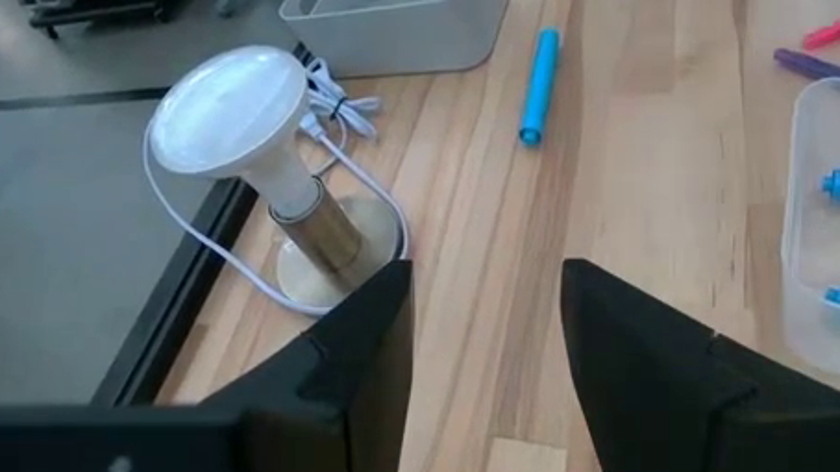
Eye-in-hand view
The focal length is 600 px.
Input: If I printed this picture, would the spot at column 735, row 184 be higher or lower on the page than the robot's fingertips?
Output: higher
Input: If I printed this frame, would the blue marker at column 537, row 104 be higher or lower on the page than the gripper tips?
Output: higher
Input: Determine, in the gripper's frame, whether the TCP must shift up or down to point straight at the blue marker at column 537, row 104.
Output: down
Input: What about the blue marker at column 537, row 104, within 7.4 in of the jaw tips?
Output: no
